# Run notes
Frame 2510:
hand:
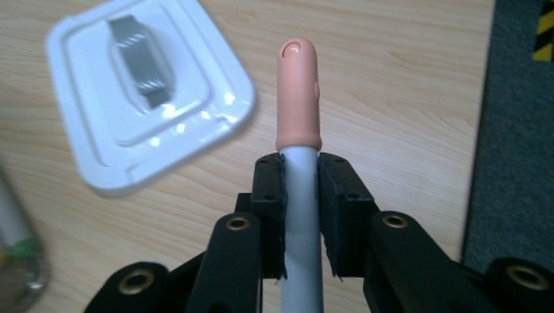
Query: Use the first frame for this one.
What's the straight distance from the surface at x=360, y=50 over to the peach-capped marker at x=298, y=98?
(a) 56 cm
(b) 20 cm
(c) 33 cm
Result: (b) 20 cm
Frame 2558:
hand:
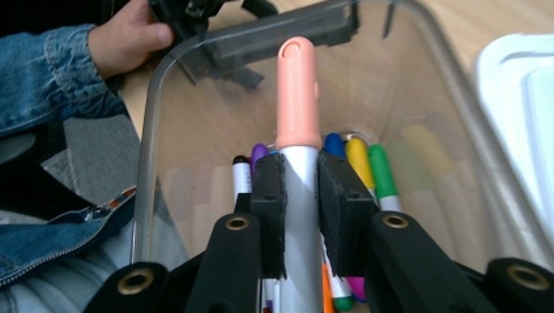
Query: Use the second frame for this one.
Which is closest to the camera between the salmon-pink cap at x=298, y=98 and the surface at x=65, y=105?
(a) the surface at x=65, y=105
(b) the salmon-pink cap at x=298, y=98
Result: (b) the salmon-pink cap at x=298, y=98
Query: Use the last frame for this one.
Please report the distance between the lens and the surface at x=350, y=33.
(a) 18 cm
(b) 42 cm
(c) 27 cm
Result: (a) 18 cm
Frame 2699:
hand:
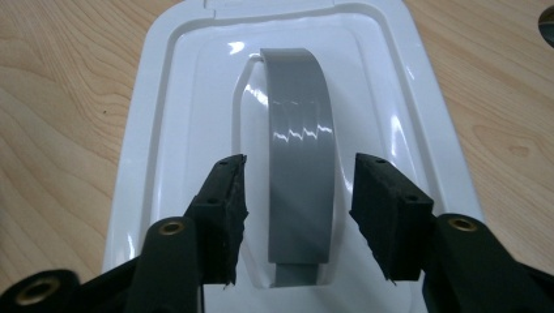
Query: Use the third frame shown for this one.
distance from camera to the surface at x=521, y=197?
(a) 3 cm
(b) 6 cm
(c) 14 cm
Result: (c) 14 cm
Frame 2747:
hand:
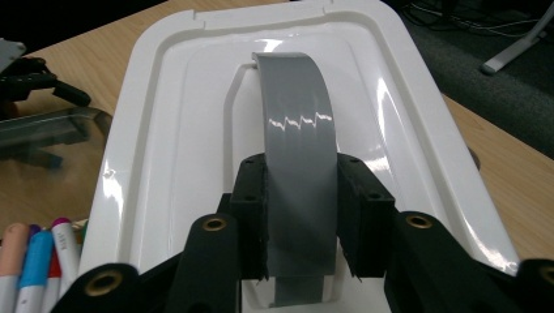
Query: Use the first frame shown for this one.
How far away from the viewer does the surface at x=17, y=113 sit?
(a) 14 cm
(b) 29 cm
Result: (b) 29 cm
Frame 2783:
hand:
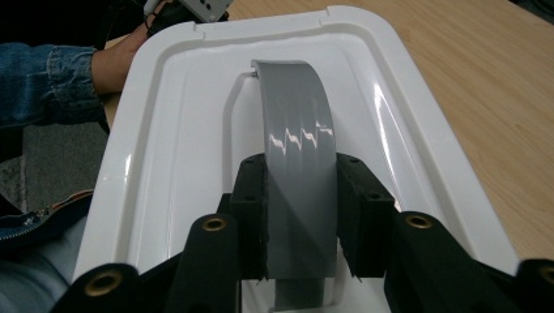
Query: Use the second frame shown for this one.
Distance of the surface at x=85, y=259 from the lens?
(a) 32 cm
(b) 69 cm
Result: (a) 32 cm
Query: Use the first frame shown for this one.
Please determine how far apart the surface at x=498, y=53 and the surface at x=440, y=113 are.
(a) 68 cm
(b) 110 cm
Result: (b) 110 cm
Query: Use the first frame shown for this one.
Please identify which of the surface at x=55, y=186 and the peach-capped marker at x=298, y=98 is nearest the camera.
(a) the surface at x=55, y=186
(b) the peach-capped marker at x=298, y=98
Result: (b) the peach-capped marker at x=298, y=98
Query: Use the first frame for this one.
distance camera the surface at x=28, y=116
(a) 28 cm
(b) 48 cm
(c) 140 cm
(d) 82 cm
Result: (a) 28 cm
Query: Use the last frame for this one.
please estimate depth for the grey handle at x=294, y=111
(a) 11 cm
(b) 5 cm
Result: (a) 11 cm
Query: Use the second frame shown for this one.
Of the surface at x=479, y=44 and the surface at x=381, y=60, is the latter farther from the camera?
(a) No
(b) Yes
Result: (a) No
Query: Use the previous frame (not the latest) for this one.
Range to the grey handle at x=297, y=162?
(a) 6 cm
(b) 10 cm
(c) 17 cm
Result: (b) 10 cm
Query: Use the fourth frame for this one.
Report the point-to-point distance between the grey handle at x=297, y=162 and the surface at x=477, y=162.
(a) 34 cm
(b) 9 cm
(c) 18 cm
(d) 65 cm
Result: (a) 34 cm
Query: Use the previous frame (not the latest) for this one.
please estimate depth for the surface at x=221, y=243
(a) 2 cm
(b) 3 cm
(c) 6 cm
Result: (c) 6 cm
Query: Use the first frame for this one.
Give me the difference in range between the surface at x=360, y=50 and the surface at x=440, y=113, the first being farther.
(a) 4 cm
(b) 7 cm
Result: (a) 4 cm
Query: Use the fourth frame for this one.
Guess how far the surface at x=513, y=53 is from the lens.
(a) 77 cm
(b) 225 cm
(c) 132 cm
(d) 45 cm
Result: (c) 132 cm
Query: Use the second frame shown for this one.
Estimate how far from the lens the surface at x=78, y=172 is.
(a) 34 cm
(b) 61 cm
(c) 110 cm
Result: (c) 110 cm
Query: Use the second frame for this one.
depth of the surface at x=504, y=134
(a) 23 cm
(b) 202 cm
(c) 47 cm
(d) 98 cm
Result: (a) 23 cm
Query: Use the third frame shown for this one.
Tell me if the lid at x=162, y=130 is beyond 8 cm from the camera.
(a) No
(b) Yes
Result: (b) Yes
